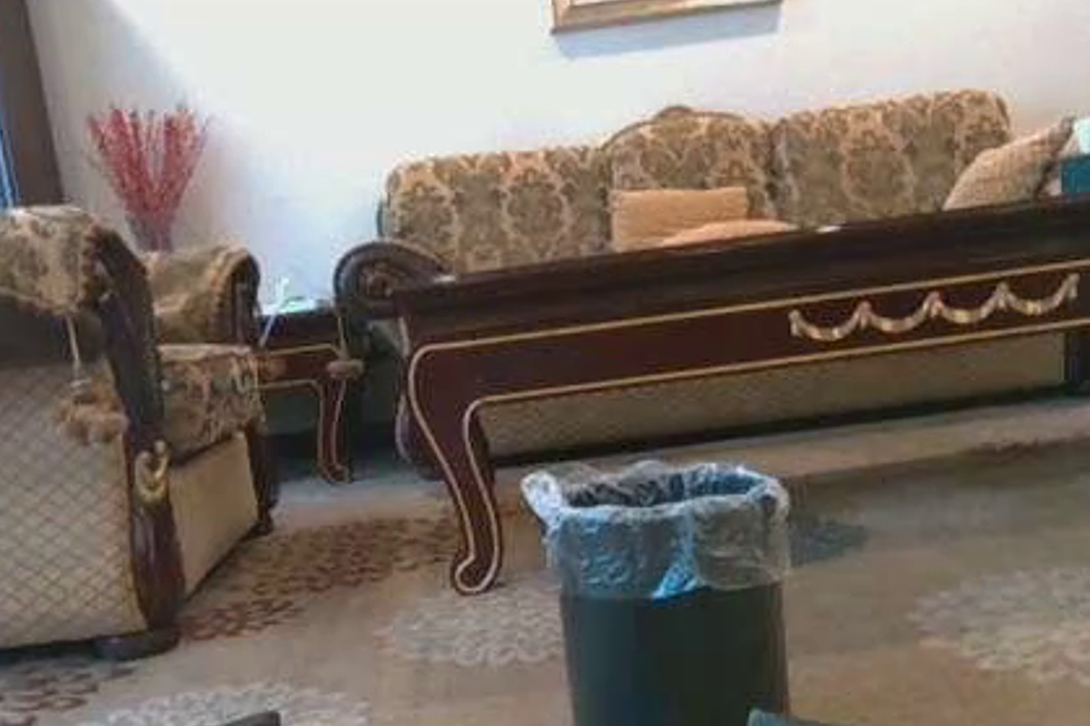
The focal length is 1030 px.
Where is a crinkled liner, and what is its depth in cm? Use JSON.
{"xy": [649, 529], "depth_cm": 89.7}
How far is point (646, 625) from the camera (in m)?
0.92
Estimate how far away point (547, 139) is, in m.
3.61
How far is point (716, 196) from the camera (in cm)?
329.4
